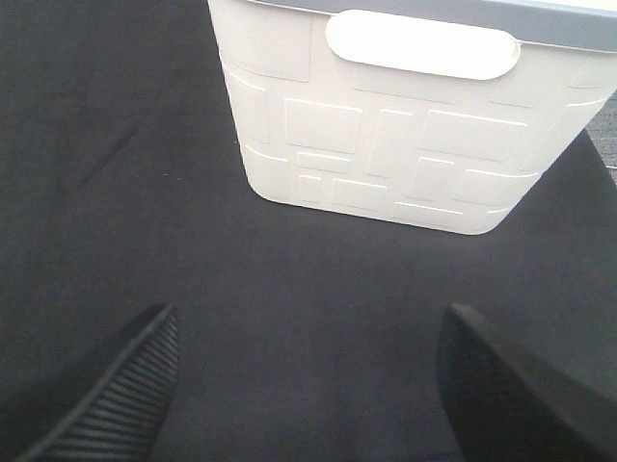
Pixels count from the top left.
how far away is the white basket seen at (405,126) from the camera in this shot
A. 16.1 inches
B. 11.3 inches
B
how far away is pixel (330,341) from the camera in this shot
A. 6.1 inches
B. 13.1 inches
B
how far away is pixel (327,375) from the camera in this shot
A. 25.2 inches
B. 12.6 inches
B
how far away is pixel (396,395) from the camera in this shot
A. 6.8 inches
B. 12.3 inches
B
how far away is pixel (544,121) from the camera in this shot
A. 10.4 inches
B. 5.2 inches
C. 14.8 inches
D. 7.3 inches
A
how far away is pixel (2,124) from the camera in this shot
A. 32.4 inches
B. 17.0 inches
B
